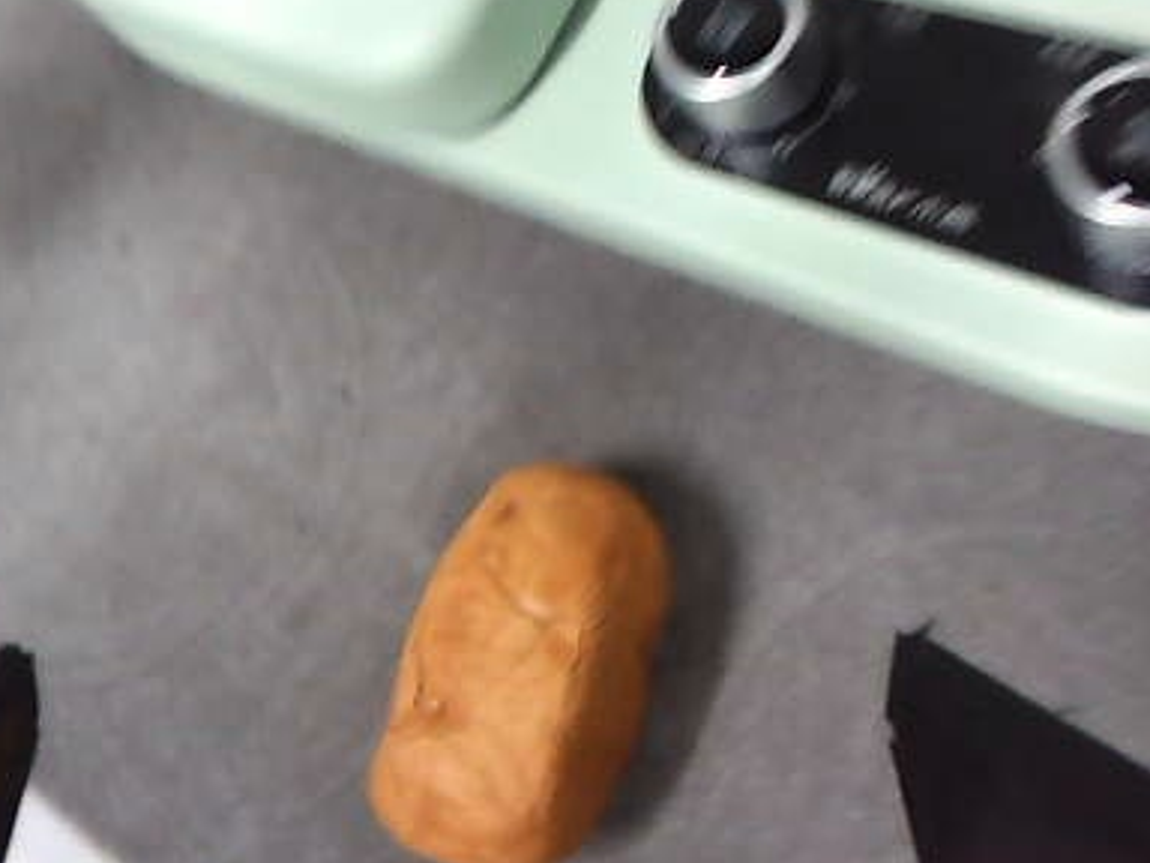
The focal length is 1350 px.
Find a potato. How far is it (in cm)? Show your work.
Location: (525, 669)
Edges: (405, 636), (647, 703)
Apparent size = √((647 − 405)² + (703 − 636)²) = 251 px
Real size ≈ 5.6 cm
Depth = focal length × real size ÷ apparent size = 1350 × 5.6 ÷ 251 = 30.1 cm
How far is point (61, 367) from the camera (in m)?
0.441
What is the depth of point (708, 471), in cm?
33.0
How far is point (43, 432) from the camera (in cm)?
43.4
